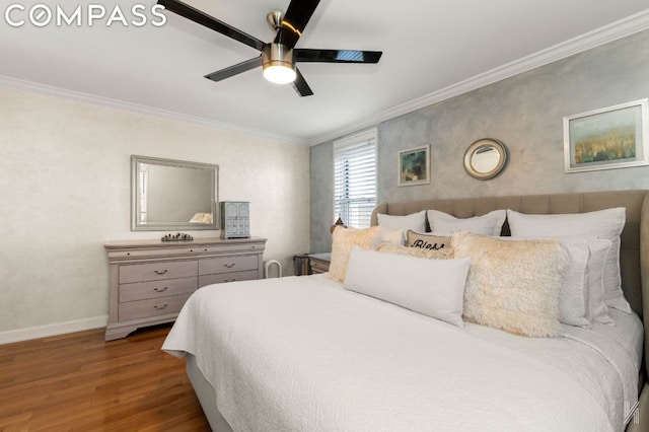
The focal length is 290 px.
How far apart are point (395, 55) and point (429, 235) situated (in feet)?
4.61

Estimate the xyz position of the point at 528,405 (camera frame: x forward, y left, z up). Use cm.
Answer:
(73, -52, -48)

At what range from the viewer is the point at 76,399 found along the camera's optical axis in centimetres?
190

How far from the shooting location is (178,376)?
2.16m

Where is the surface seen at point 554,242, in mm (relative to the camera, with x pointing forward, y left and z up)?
(1271, -1020, -119)

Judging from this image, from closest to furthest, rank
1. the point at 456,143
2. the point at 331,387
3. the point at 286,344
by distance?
the point at 331,387 → the point at 286,344 → the point at 456,143

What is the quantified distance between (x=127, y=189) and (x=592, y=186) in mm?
4277

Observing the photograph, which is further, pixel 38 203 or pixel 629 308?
pixel 38 203

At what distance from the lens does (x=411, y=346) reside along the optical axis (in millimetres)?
1057

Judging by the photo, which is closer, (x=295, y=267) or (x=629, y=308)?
(x=629, y=308)

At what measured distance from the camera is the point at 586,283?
133 centimetres

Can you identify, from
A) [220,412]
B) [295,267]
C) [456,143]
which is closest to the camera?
[220,412]

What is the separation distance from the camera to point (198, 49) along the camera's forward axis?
2133 millimetres

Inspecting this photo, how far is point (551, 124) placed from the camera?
2117 millimetres

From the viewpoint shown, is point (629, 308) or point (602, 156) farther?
point (602, 156)

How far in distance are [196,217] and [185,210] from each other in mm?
159

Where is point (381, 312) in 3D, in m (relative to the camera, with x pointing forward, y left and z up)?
(1.43, -0.29, -0.49)

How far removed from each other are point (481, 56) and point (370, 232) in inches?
63.4

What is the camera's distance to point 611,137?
6.11ft

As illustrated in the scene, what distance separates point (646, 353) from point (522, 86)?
1.91 metres

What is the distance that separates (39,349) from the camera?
259 cm

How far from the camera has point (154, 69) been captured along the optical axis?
2416 mm

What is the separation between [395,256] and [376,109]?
221cm
